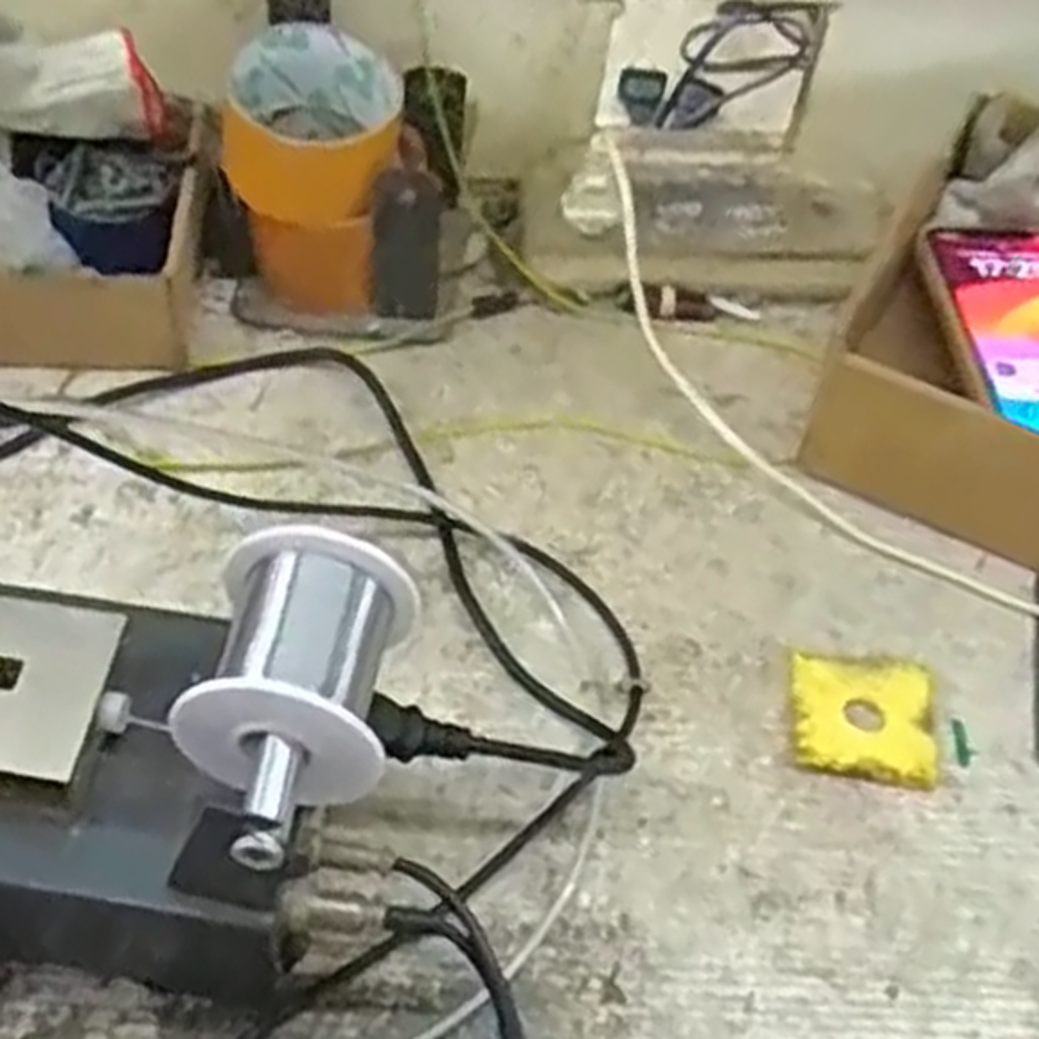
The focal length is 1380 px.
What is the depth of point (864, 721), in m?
0.551
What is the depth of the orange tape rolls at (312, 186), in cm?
66.6
